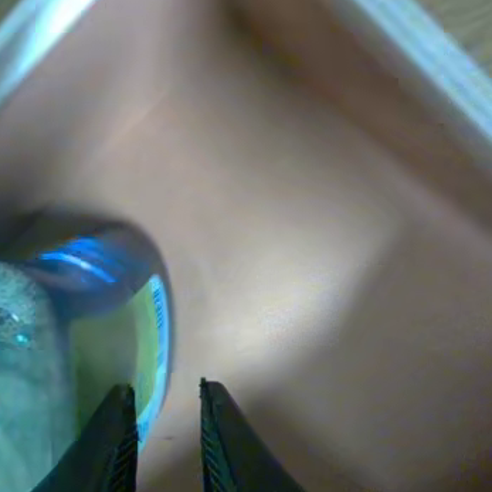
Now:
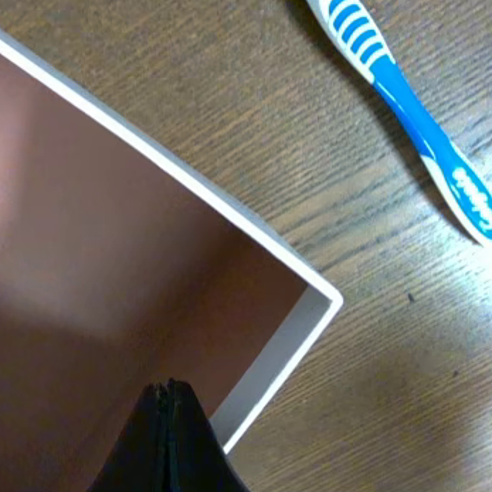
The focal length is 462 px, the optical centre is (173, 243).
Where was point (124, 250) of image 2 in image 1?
[443, 421]
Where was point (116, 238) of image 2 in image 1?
[439, 407]
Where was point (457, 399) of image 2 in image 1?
out of view
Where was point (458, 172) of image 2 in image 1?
out of view
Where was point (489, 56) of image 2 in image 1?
out of view
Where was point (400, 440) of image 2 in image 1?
out of view
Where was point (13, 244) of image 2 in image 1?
[325, 378]
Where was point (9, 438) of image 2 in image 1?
out of view
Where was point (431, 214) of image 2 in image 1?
out of view
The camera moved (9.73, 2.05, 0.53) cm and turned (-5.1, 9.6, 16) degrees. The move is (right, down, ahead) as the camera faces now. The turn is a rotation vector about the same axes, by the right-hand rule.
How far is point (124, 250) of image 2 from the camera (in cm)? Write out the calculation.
In image 1: (443, 421)
Lens distortion: small
Corrected for the turn = (443, 421) rotated by (5.1, -9.6, -16) degrees = (372, 301)
Disparity in x = 372 - 124 = 248 px
Pixels from centre = 372 - 173 = 199 px
Depth = (focal length * move right - pixels from centre * move ahead) / disparity = (462 * 9.73 - 199 * 0.53) / 248 = (4495.26 - 105.47) / 248 = 4389.79 / 248 = 17.7 cm
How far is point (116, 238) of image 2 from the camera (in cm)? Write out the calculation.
In image 1: (439, 407)
Lens distortion: small
Corrected for the turn = (439, 407) rotated by (5.1, -9.6, -16) degrees = (366, 290)
Disparity in x = 366 - 116 = 250 px
Pixels from centre = 366 - 173 = 193 px
Depth = (focal length * move right - pixels from centre * move ahead) / disparity = (462 * 9.73 - 193 * 0.53) / 250 = (4495.26 - 102.29) / 250 = 4392.97 / 250 = 17.6 cm
